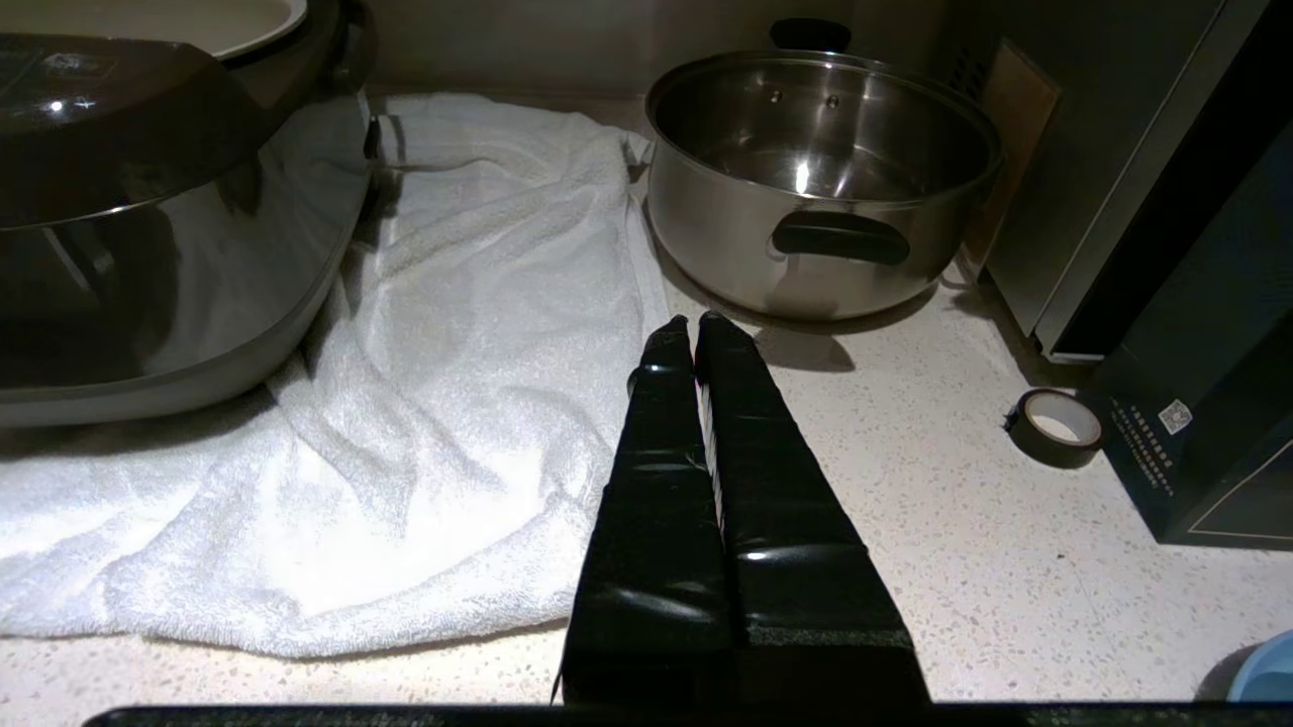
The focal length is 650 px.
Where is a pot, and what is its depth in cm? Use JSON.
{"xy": [823, 168], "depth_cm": 56.7}
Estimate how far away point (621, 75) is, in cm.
65.7
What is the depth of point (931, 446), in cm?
40.4
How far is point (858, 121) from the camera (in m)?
0.556
